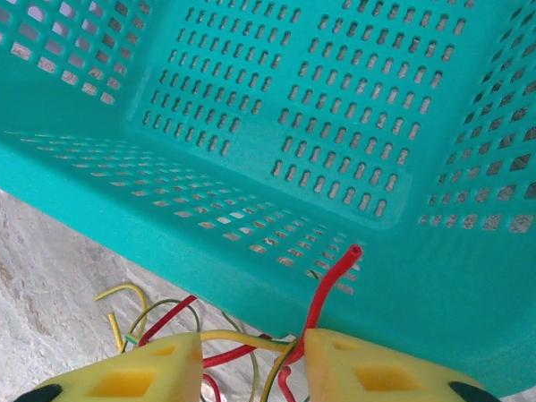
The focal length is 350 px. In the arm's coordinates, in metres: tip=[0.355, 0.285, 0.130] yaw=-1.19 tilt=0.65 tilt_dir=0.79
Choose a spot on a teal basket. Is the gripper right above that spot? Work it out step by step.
Teal basket: pixel (226, 141)
Going straight down, the gripper lands at: (261, 342)
Gap right in the picture ≈ -0.047 m
Gap up in the picture ≈ 0.101 m
Picture right, in the arm's axes = (cos(yaw), sin(yaw)) = (cos(-1.19), sin(-1.19)) = (0.372, -0.928)
Picture up, in the arm's axes = (-sin(yaw), cos(yaw)) = (0.928, 0.372)
Move = gap right · picture right + gap up · picture up = -0.047 · (0.372, -0.928) + 0.101 · (0.928, 0.372) = (0.076, 0.081) m
Target = tip + move = (0.355, 0.285) + (0.076, 0.081) = (0.431, 0.366) m
Distance to move = √(0.076² + 0.081²) = 0.111 m
Lined up (within 0.02 m)? 0.111 ≥ 0.02, so no
